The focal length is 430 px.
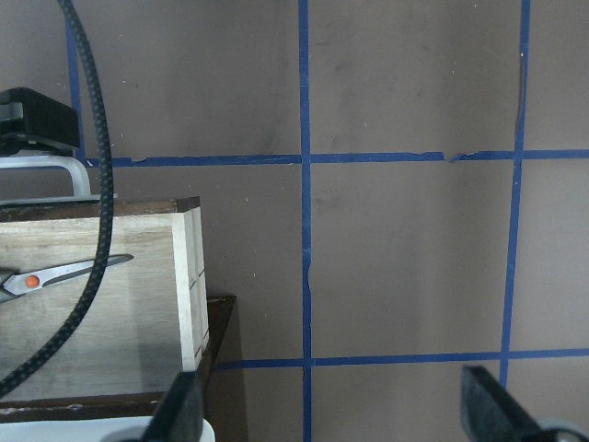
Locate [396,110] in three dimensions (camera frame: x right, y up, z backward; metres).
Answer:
(0.109, 0.122, -0.466)

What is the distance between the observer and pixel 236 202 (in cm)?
47.6

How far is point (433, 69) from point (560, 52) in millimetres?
141

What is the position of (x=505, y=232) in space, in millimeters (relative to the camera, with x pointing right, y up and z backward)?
(242, -11, -492)

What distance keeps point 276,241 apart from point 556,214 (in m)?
0.32

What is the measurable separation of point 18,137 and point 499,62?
0.45 meters

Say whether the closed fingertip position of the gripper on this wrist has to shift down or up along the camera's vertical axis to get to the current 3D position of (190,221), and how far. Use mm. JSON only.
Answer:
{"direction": "up", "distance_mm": 59}

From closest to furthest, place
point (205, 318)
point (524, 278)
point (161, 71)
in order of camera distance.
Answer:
1. point (205, 318)
2. point (161, 71)
3. point (524, 278)

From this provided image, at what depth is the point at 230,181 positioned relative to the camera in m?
0.47

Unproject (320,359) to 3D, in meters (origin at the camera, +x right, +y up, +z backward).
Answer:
(0.030, -0.163, -0.510)

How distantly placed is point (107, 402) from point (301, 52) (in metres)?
0.37

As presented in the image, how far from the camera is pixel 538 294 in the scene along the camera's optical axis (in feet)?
1.66

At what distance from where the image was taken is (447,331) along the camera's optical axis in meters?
0.51

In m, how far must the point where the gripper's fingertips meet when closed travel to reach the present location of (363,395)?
0.40

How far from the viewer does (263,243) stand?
1.590 ft

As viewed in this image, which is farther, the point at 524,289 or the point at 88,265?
the point at 524,289

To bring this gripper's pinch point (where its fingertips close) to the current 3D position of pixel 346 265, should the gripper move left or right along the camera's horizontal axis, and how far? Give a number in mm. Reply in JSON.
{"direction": "right", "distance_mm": 46}

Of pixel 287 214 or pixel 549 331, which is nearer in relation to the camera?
pixel 287 214

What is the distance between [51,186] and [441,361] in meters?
0.49

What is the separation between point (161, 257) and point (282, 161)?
176 millimetres

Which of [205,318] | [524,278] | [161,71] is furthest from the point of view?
[524,278]

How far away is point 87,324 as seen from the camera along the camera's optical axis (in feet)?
1.19

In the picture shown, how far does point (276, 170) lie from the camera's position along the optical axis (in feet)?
1.55

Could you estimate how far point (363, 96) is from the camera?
0.46 meters

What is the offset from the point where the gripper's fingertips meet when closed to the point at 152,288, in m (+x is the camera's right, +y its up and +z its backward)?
(-0.134, 0.002, -0.203)

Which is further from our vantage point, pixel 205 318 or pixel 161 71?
pixel 161 71

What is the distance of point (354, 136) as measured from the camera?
0.47m
